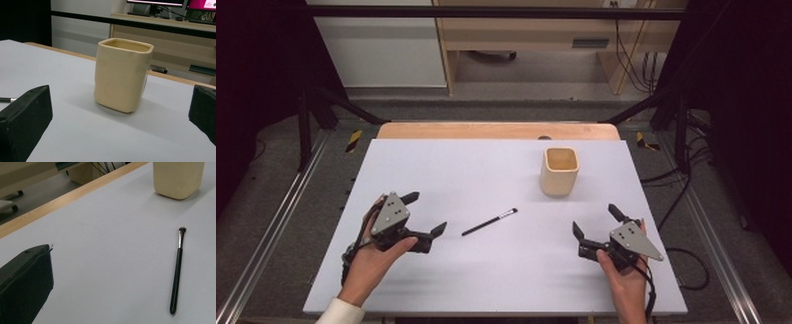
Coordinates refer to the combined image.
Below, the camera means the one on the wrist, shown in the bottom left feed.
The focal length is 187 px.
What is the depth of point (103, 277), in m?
0.259
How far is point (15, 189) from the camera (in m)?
1.308
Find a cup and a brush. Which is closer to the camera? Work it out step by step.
Cup: pixel (179, 165), depth ≈ 33.3 cm
Brush: pixel (177, 269), depth ≈ 24.6 cm
Comparison: 24.6 < 33.3
Closer: brush
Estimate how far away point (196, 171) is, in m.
0.353
